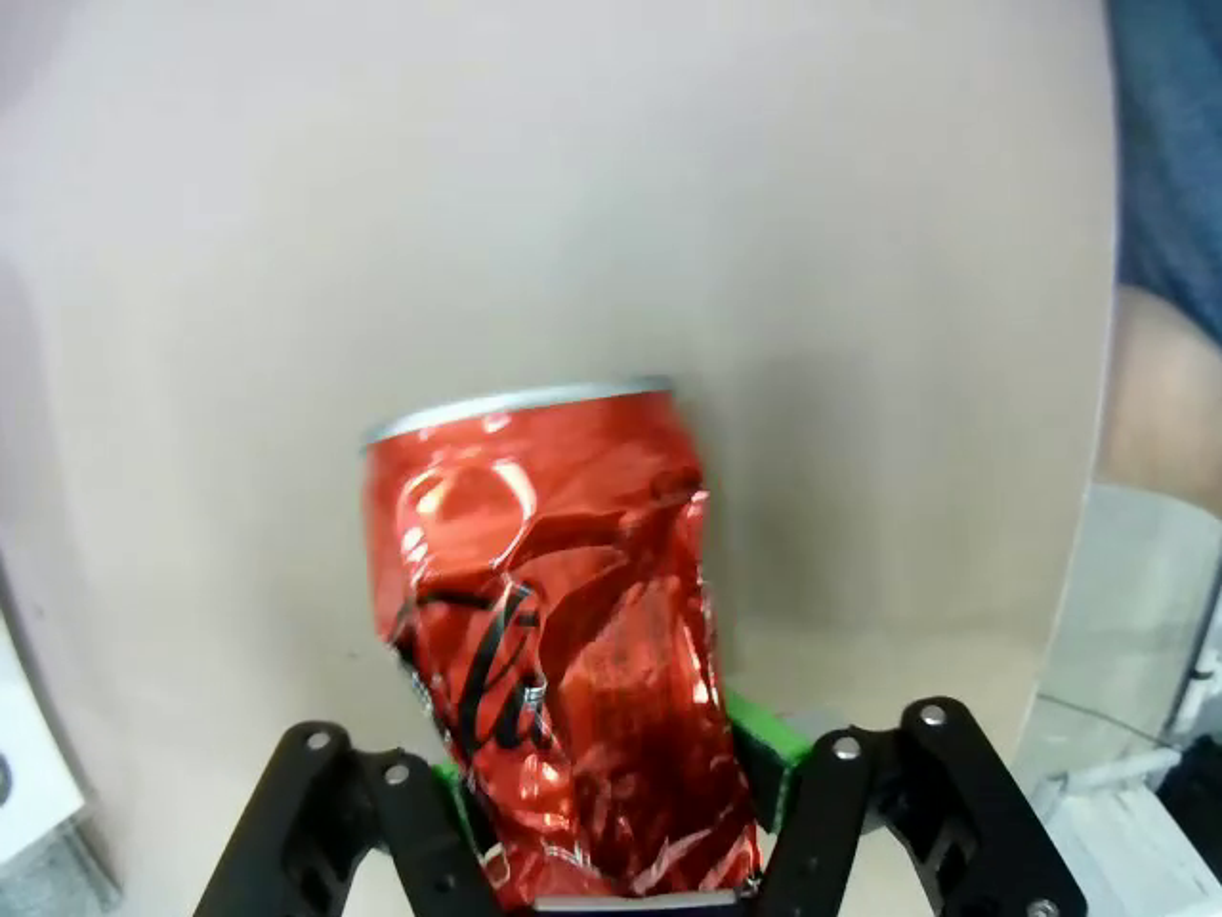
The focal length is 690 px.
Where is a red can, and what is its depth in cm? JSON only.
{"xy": [537, 516], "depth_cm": 9.9}
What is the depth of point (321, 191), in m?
0.133
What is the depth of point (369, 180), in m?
0.132
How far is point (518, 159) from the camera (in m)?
0.130
